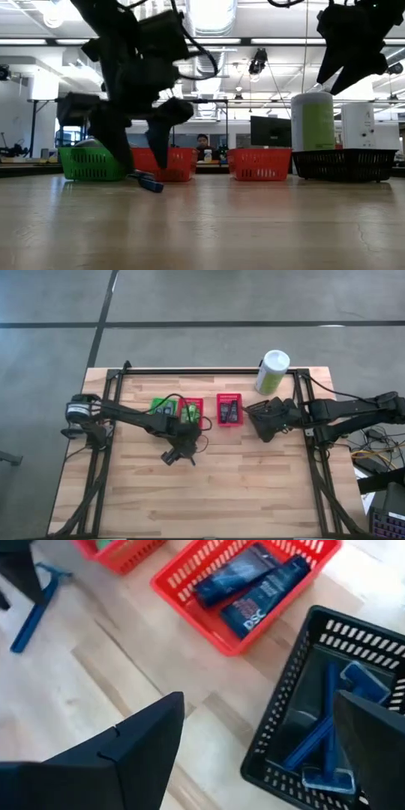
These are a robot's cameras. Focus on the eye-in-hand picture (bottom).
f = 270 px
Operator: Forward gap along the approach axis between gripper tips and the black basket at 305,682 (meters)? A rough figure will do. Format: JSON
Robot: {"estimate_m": 0.15}
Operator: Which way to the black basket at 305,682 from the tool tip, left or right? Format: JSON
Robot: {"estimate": "right"}
